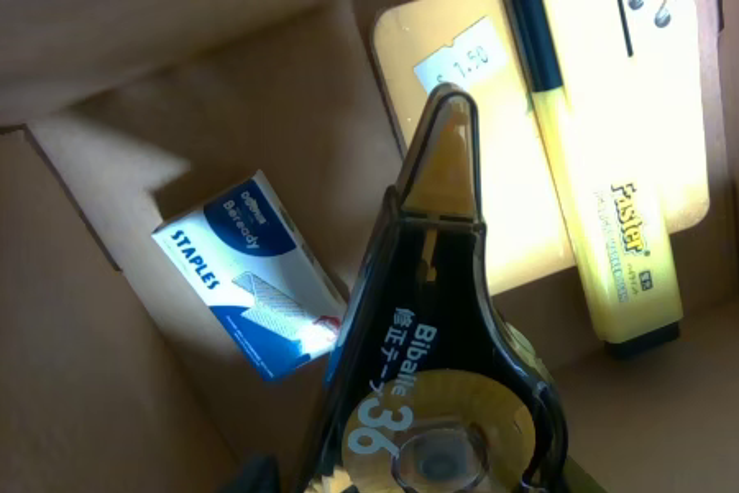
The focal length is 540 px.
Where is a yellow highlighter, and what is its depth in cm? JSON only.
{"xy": [606, 191], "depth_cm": 13.4}
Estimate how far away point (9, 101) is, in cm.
9.9
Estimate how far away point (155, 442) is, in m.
0.134
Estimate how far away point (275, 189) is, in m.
0.145
